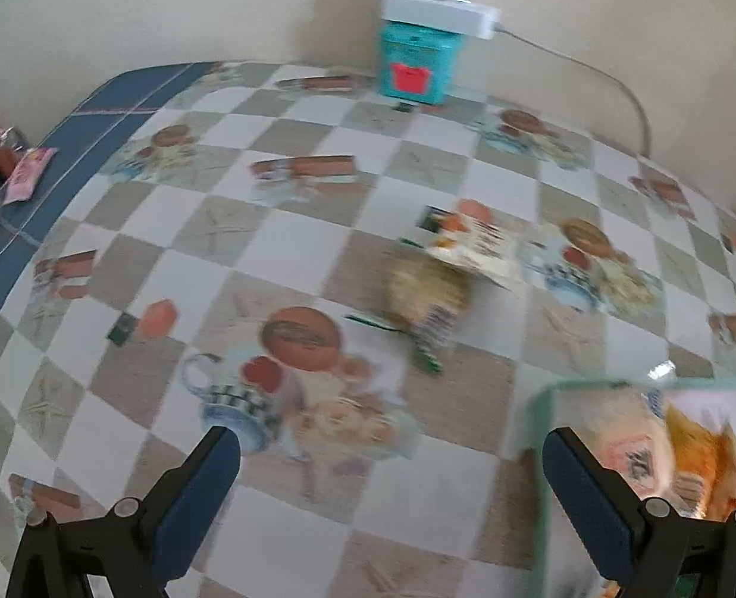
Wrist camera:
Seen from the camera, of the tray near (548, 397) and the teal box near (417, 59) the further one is the teal box.
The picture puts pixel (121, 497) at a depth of 16.0 centimeters.
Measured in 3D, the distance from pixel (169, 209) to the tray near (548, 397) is 31.4 centimeters.
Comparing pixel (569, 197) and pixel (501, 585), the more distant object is pixel (569, 197).
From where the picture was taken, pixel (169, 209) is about 27.5 centimeters away.
